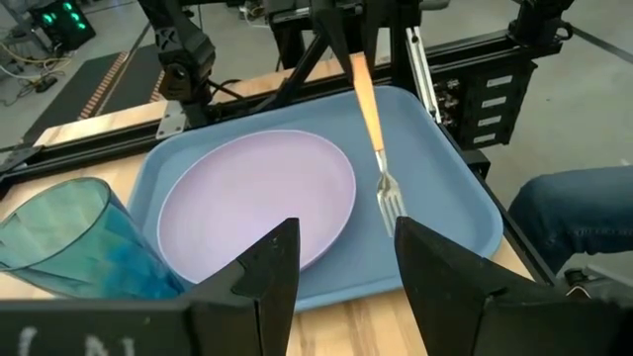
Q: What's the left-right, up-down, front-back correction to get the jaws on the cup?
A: 0.187 m left, 0.071 m down, 0.102 m forward.
